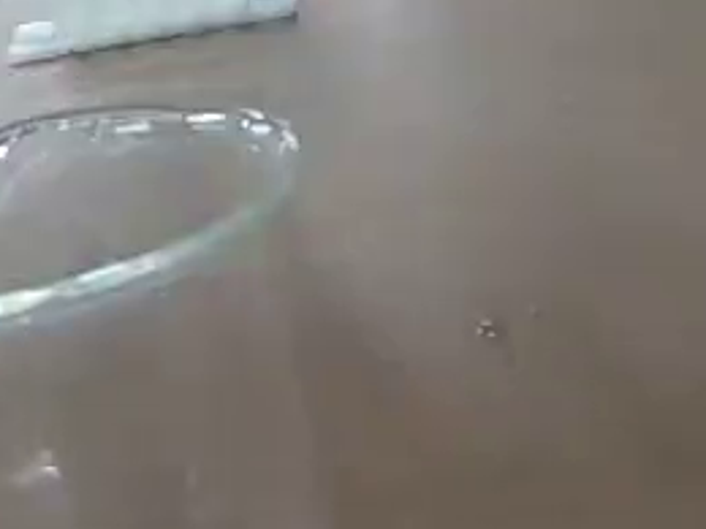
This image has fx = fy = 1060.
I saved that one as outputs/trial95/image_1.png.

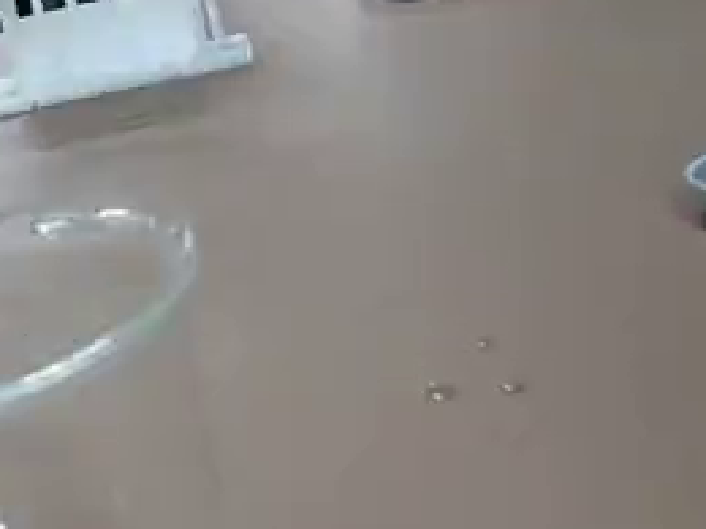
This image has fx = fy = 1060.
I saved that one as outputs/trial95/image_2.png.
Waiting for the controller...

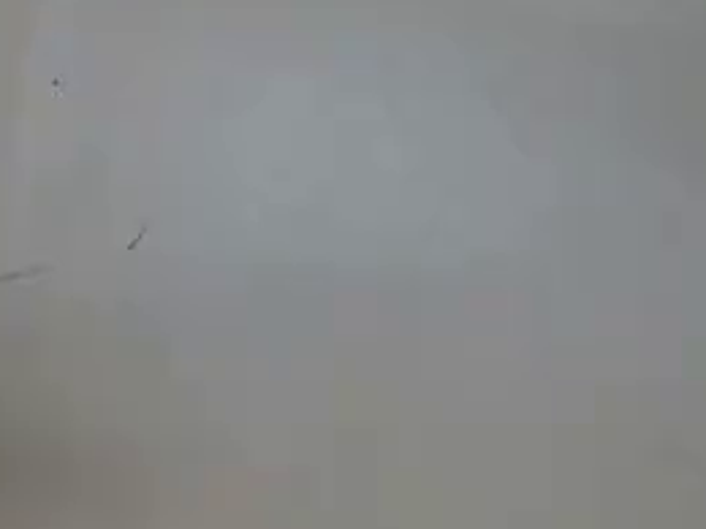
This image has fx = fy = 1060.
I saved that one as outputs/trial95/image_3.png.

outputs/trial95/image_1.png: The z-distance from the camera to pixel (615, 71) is 52.6 centimetres.
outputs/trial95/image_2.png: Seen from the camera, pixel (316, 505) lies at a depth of 25.5 centimetres.
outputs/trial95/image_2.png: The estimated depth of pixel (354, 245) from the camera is 41.5 centimetres.
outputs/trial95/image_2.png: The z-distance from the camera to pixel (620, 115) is 51.9 centimetres.
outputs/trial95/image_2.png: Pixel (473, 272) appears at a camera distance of 37.2 centimetres.
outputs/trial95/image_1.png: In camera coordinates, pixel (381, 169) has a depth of 43.4 centimetres.
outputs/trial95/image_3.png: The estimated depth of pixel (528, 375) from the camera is 64.7 centimetres.
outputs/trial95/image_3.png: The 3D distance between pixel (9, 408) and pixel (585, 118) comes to 37.4 centimetres.
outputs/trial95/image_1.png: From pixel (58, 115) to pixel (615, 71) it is 30.6 centimetres.
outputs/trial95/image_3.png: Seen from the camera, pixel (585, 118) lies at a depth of 64.7 centimetres.
